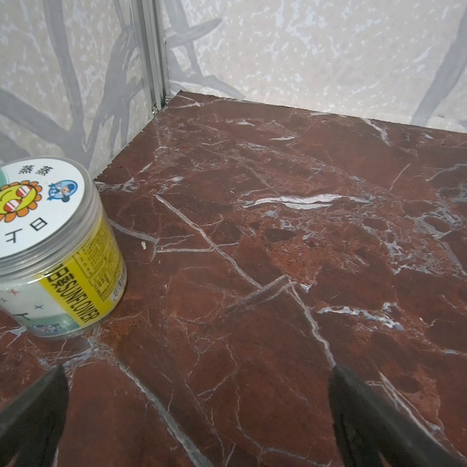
Horizontal and vertical move so the jaws point at the sunflower lid (millimetres)?
Left: 98 millimetres and up: 36 millimetres.
Horizontal and vertical move so the jaws point at the sunflower-labelled can (millimetres)?
Left: 87 millimetres and up: 29 millimetres.
How far is the sunflower lid in front of your fingers, counting only the direction they point (millimetres)?
71 millimetres.
